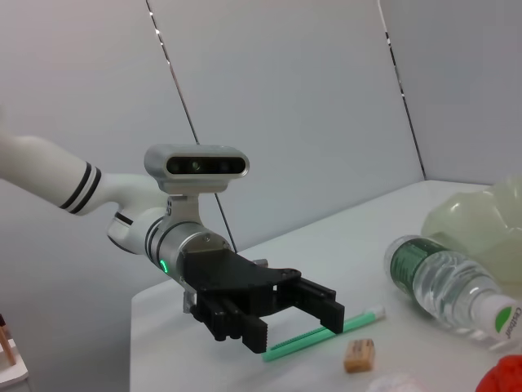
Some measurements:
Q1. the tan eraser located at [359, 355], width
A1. 1.0 in

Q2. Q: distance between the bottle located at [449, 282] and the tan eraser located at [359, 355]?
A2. 3.8 in

